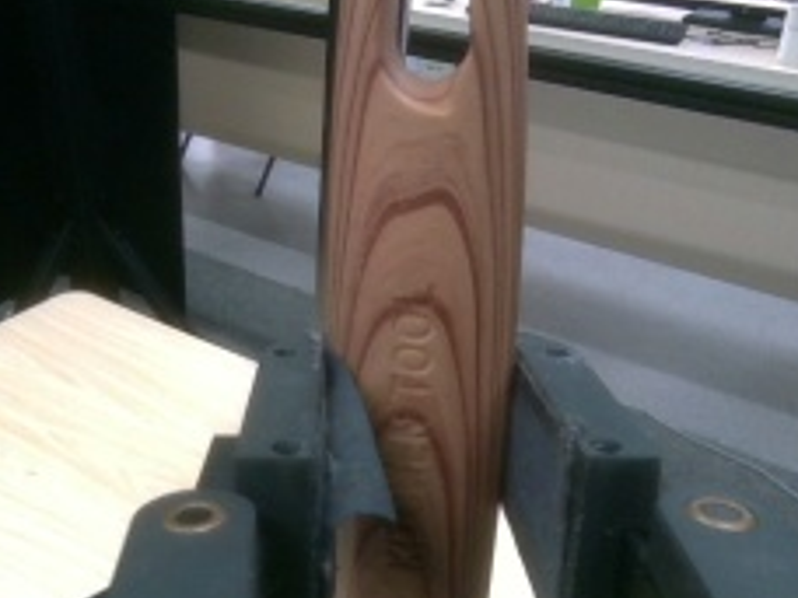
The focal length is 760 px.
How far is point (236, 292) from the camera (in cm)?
201.8
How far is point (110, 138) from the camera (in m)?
1.533
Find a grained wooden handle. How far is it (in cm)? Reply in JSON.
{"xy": [425, 141], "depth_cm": 8.4}
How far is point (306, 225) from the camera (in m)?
2.375
